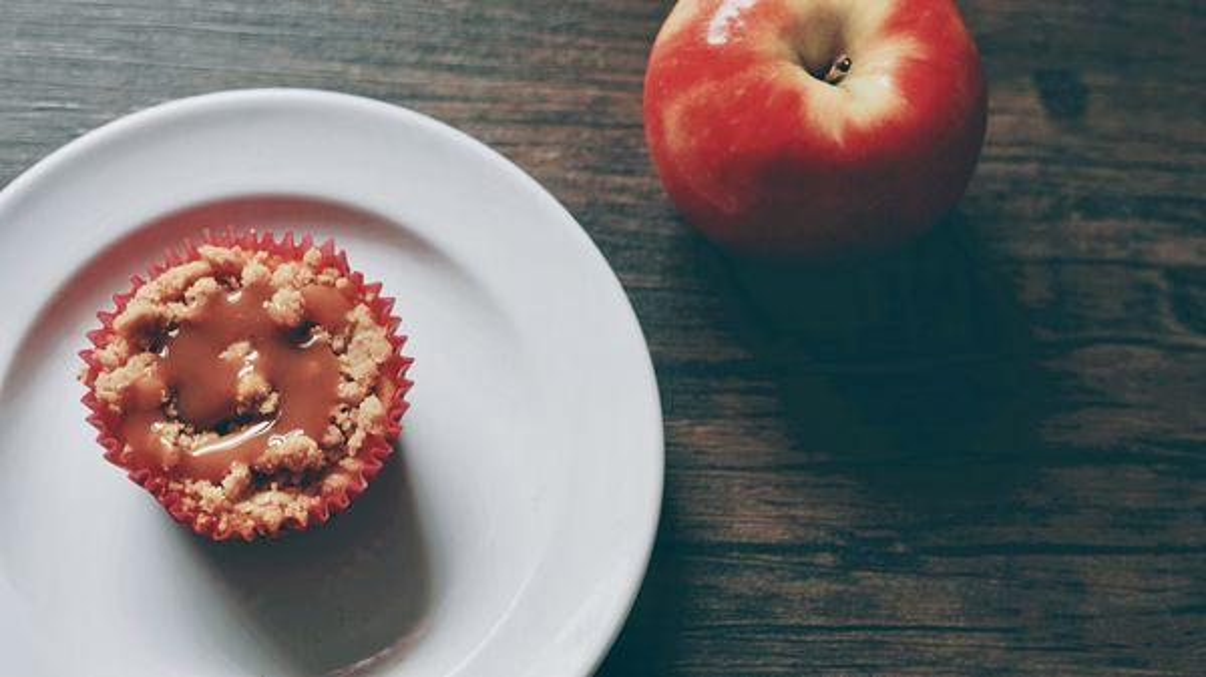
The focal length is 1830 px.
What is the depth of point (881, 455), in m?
0.45
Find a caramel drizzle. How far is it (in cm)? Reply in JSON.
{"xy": [220, 380], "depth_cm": 39.4}
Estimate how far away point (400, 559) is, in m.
0.42
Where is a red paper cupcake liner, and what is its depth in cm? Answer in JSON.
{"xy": [370, 444], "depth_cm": 39.7}
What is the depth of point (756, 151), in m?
0.41
